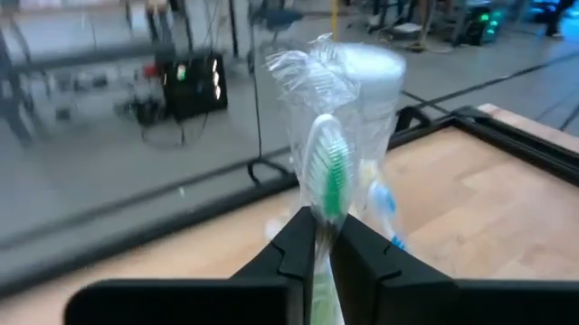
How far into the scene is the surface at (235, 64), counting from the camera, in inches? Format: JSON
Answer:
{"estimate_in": 133.9}
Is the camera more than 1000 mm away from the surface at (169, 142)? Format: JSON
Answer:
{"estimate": true}
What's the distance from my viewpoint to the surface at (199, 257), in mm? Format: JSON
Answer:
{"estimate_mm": 364}
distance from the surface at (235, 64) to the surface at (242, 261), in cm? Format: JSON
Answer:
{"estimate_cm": 335.7}
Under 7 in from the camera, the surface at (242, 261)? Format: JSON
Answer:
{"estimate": false}
